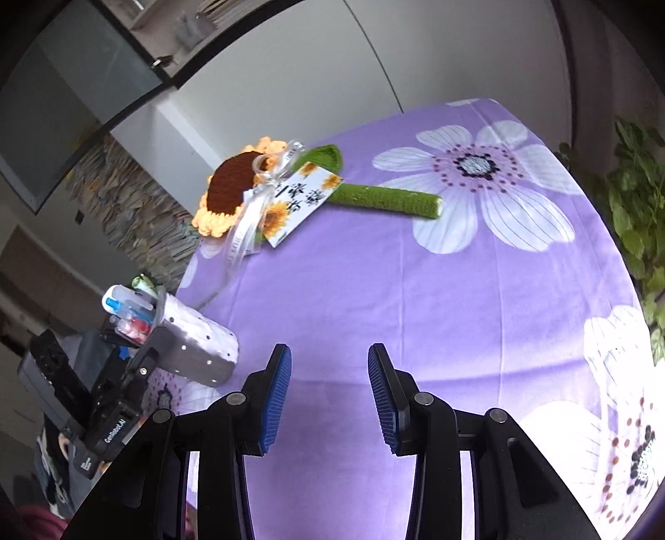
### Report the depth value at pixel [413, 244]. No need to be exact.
About 0.21 metres.

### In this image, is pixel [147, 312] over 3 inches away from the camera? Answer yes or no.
Yes.

